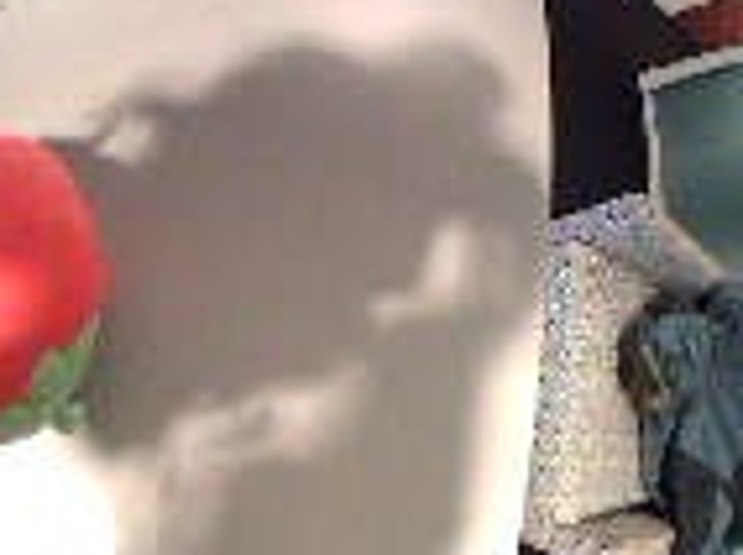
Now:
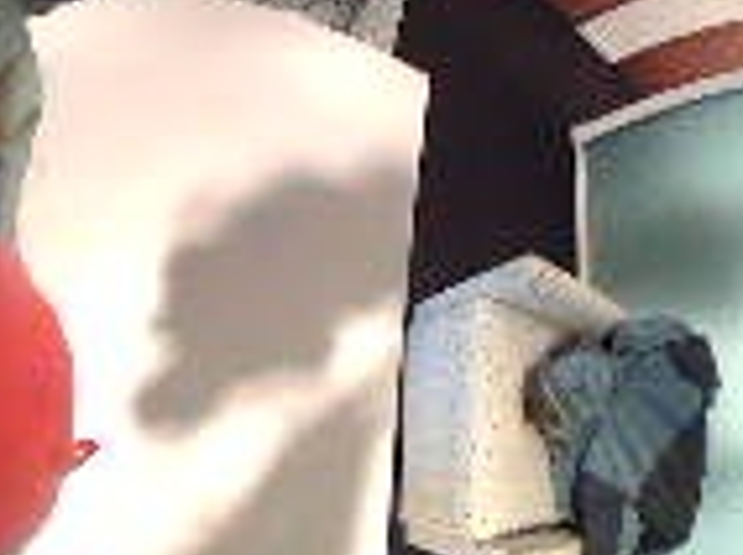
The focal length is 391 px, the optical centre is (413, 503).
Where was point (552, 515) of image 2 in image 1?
[638, 497]
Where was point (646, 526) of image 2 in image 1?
[734, 512]
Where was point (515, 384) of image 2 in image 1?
[610, 345]
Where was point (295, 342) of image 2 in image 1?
[403, 261]
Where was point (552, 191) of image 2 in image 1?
[621, 136]
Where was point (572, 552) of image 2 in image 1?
[664, 540]
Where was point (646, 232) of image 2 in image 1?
[724, 189]
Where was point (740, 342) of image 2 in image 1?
out of view
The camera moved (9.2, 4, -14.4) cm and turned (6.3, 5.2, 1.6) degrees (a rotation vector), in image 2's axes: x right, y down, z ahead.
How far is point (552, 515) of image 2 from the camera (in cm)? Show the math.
In image 1: (638, 497)
Lens distortion: too large to triangulate
Estimated depth ≈ 120.2 cm
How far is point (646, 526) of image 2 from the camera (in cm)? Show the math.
In image 1: (734, 512)
Lens distortion: too large to triangulate
Estimated depth ≈ 111.7 cm
